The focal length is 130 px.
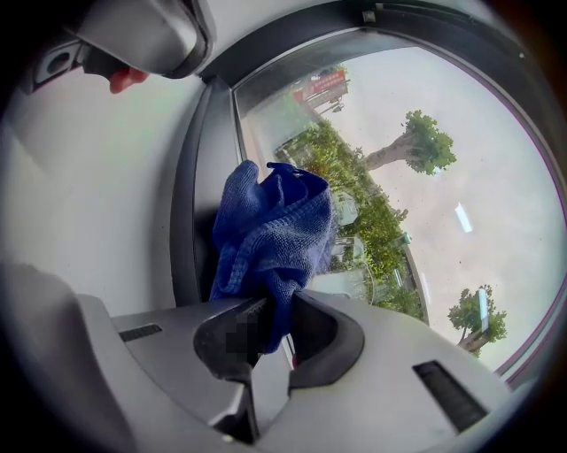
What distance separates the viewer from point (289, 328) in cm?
8.0

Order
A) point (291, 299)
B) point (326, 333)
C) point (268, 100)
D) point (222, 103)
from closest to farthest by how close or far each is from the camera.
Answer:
point (326, 333)
point (291, 299)
point (222, 103)
point (268, 100)

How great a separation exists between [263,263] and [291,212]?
0.041m

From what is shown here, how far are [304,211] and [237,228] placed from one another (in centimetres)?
5.1

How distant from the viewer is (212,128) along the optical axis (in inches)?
7.04

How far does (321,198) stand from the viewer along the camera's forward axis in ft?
0.331

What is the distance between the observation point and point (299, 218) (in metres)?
0.097

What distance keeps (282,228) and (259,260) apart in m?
0.028

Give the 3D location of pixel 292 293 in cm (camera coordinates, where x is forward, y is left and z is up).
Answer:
(8.5, -0.7, -4.9)

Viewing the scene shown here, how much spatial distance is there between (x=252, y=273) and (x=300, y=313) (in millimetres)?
42

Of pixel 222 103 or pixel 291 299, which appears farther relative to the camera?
pixel 222 103

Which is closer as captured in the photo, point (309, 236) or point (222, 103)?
point (309, 236)

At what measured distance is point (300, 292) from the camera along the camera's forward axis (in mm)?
87

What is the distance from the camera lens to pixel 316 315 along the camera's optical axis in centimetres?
6.5

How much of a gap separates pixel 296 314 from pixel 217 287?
0.192 feet

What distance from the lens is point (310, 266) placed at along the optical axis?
0.091m

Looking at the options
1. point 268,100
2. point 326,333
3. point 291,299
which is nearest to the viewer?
point 326,333

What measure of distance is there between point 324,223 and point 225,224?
2.96 inches

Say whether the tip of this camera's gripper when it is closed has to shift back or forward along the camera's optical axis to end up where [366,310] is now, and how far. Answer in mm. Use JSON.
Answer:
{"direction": "back", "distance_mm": 50}

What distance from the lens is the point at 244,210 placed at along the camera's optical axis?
9.7 centimetres

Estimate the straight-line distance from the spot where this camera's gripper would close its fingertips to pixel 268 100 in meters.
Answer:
0.620

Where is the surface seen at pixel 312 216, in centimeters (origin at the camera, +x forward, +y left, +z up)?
(9.8, -2.2, 0.4)

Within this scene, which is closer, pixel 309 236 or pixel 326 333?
pixel 326 333

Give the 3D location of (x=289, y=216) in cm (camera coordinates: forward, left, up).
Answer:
(9.6, -0.4, 0.4)

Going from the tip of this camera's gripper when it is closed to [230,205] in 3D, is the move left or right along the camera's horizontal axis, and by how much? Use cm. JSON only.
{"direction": "left", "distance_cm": 3.3}

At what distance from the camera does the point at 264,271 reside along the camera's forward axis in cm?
9.0

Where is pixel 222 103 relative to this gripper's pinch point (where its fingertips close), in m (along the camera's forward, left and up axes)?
(0.147, 0.145, 0.352)
